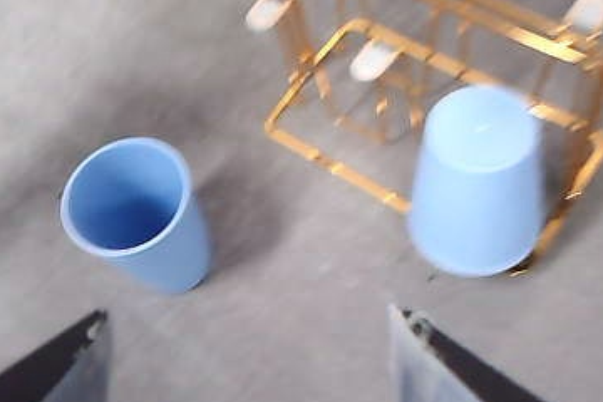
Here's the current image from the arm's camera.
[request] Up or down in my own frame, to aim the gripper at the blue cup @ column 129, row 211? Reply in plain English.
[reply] In the gripper's frame, pointing straight at the blue cup @ column 129, row 211 requires the gripper to move down.
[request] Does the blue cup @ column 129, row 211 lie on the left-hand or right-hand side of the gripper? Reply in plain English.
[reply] To grasp the blue cup @ column 129, row 211, the jaws have to slide left.
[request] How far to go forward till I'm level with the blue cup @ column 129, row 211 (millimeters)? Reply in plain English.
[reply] The approach depth from the fingertips to the blue cup @ column 129, row 211 is about 386 millimeters.
